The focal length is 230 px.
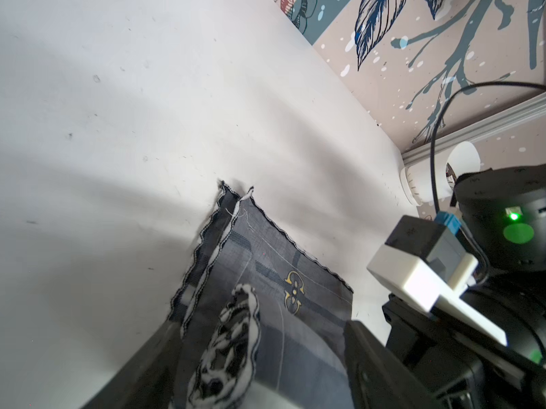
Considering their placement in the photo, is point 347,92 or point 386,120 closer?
point 347,92

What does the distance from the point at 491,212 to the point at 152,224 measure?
0.234 metres

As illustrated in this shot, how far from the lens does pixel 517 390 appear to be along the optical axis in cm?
14.4

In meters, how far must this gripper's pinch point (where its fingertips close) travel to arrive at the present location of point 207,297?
0.083

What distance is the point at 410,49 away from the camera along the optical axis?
0.542m

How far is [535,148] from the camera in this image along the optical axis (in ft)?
2.073

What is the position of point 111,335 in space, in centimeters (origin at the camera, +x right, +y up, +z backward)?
(-8.8, -6.7, -12.2)

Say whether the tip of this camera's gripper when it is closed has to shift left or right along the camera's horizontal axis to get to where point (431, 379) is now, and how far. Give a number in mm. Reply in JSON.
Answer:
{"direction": "right", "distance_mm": 106}

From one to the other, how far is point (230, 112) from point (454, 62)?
2.107 ft

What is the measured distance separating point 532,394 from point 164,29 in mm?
369

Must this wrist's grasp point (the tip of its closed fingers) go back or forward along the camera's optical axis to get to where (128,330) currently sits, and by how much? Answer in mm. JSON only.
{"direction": "forward", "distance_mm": 32}

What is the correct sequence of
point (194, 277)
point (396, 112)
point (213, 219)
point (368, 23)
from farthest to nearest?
point (396, 112), point (368, 23), point (213, 219), point (194, 277)

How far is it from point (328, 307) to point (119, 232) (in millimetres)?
218

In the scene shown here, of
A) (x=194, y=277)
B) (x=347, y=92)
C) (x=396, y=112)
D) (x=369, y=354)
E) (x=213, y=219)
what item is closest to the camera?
(x=369, y=354)

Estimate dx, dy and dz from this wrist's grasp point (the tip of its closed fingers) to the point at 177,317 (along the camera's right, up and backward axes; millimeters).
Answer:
(-59, -20, -52)

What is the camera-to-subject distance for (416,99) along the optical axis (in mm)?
666

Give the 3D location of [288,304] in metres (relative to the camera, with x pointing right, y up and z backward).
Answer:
(0.014, -0.089, -0.219)

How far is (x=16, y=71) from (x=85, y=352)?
0.150 meters

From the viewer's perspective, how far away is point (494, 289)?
0.600 ft

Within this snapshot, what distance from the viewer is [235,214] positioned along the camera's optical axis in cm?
20.2

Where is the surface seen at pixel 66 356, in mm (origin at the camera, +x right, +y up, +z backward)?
(-100, -69, -107)

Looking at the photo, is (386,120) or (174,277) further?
(386,120)

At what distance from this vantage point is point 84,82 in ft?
0.479

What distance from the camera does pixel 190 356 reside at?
0.477ft

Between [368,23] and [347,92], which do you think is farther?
[347,92]

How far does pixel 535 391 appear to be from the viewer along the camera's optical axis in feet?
0.463

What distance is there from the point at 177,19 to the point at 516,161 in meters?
0.875
